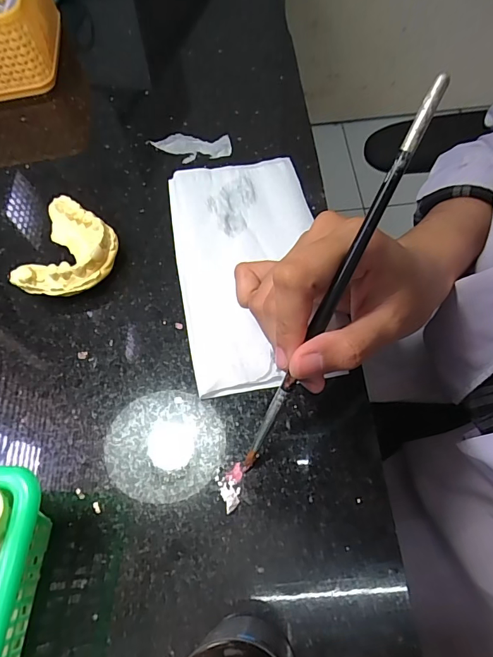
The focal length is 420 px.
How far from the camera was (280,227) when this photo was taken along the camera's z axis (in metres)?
0.287

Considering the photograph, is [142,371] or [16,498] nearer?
[16,498]

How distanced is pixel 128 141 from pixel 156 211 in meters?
0.082

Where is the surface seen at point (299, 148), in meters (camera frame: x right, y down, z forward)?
(0.041, -0.138, 0.322)

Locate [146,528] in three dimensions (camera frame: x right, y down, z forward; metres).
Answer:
(-0.050, 0.100, 0.210)

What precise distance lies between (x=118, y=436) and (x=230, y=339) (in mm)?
83

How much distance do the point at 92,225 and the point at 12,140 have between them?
0.519 ft

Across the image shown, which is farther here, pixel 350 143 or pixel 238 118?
pixel 350 143

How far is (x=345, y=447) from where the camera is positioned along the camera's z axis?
8.69 inches

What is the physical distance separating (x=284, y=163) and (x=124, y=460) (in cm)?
23.4

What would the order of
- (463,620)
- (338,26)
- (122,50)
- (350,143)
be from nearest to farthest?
(463,620), (122,50), (338,26), (350,143)

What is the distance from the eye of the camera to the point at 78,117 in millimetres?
362

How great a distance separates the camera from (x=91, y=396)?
245 millimetres

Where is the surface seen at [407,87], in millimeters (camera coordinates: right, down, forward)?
(518, -773, 1347)

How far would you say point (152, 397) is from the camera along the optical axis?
24.1 cm

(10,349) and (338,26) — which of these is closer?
(10,349)

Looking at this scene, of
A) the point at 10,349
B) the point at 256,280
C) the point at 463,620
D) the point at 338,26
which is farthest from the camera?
the point at 338,26

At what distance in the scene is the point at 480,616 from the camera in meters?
0.369

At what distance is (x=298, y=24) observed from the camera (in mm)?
1154

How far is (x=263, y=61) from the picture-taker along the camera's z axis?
377 millimetres

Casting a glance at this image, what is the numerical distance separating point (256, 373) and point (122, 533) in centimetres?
10.6

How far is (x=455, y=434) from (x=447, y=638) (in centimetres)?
19.0

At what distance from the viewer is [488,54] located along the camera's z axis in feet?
4.462
